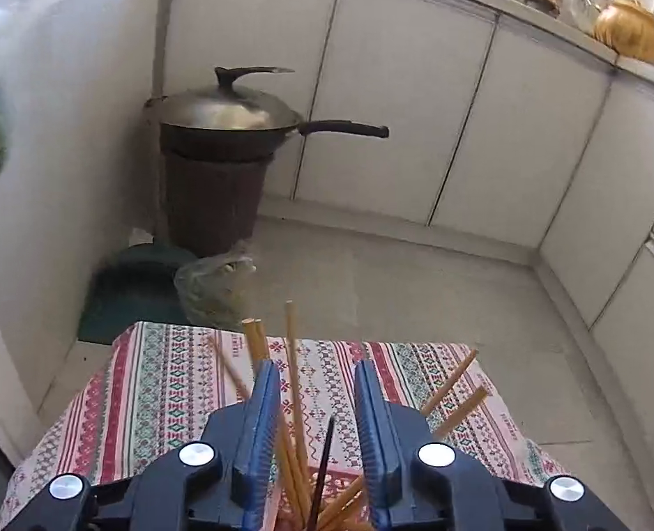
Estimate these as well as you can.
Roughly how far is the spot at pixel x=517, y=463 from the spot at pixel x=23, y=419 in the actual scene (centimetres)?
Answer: Best guess: 56.2 cm.
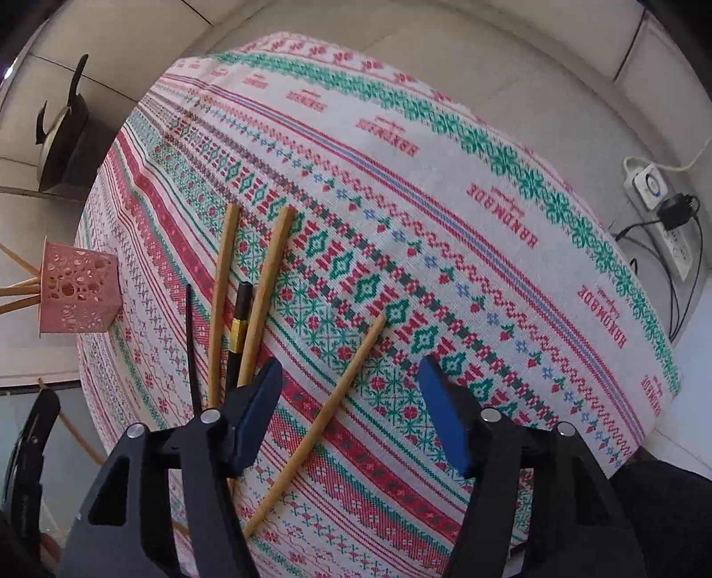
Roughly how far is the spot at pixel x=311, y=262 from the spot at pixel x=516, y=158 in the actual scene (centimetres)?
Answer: Best guess: 11.9 cm.
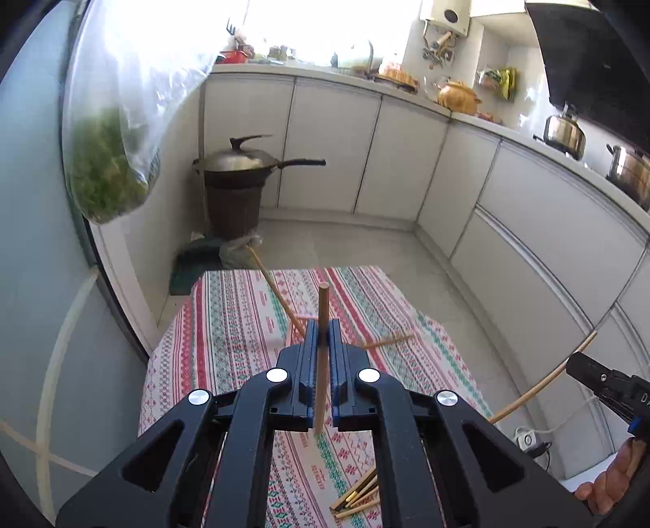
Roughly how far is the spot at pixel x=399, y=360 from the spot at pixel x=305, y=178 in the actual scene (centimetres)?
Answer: Best guess: 97.6 cm.
